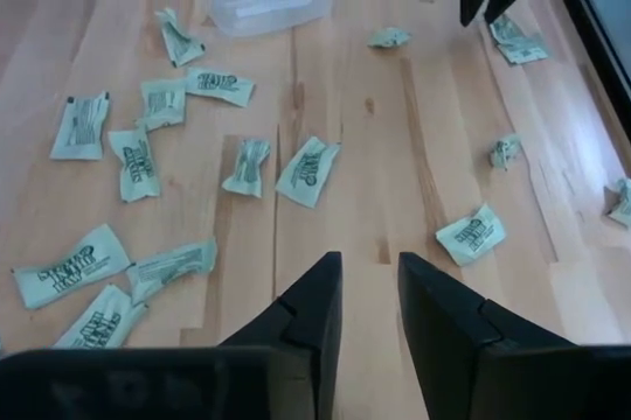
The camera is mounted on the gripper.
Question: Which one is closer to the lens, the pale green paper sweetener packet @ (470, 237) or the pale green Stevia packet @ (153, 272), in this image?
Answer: the pale green Stevia packet

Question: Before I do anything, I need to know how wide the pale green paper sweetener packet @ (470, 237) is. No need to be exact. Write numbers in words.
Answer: thirty-two millimetres

